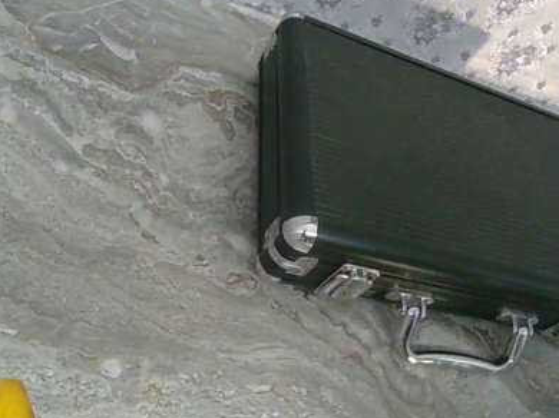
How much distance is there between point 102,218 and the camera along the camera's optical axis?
34.0 cm

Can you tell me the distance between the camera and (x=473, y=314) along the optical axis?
39.8 cm

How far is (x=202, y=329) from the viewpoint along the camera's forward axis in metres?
0.327

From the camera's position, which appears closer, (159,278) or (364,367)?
(159,278)

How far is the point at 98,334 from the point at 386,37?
0.429 metres

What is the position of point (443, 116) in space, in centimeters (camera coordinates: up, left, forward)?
(7.2, -12.8, 43.1)

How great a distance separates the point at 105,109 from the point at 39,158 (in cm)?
6.1

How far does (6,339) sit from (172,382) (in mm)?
85

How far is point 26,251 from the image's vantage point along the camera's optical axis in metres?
0.310

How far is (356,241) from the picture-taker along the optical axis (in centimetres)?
32.5

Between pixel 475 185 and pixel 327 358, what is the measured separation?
0.538ft

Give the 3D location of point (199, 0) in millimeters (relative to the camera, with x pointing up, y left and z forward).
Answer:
(182, 69, 490)

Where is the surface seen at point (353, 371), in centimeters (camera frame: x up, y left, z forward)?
(-10.2, -4.7, 35.4)

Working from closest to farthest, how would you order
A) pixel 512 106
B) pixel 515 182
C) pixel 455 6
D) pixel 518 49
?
1. pixel 515 182
2. pixel 512 106
3. pixel 455 6
4. pixel 518 49

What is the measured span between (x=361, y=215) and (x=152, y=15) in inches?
9.82

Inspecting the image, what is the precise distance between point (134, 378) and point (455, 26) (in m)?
0.473

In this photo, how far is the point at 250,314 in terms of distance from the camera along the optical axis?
1.135 feet

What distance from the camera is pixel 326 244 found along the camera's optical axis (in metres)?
0.319

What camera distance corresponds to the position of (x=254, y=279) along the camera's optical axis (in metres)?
0.360

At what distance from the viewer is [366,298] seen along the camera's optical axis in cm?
38.8

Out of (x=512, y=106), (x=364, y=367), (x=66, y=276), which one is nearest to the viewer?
(x=66, y=276)

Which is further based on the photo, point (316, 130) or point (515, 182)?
point (515, 182)

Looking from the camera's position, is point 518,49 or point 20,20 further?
point 518,49
